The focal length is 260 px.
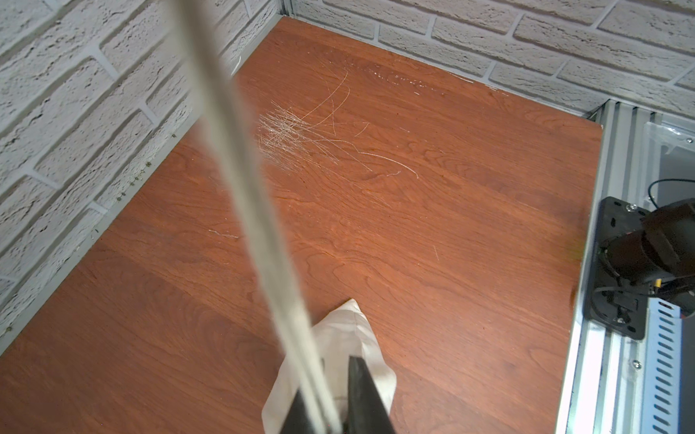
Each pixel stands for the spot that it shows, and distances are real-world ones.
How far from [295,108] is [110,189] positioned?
35.1 centimetres

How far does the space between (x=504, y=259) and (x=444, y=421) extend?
22.9 cm

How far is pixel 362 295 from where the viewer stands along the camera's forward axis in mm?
393

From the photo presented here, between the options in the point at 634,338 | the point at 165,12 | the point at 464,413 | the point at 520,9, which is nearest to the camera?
the point at 464,413

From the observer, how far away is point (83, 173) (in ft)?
1.30

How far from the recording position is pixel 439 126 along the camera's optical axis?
0.50m

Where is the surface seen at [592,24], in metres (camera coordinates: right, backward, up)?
(0.397, -0.447, 0.293)

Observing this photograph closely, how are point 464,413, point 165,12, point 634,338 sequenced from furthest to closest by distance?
point 165,12 > point 634,338 > point 464,413

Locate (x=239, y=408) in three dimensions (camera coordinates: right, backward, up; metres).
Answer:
(-0.143, -0.340, -0.236)

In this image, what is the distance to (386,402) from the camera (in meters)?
0.25

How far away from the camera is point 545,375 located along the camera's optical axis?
1.177 ft

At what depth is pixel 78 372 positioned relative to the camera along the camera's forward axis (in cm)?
35.4

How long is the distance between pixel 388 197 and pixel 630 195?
39.4cm

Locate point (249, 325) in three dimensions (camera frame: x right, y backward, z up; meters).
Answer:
(-0.143, -0.377, -0.148)

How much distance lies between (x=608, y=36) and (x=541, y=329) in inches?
18.05

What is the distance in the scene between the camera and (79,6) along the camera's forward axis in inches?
12.66

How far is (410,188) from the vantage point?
454 mm

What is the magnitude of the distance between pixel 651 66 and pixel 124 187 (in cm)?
92.7

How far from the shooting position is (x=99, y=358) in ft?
1.18

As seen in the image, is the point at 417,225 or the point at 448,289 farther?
the point at 417,225

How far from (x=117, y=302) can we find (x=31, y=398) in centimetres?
14.6

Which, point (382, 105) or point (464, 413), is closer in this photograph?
point (464, 413)

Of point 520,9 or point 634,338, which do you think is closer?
point 634,338
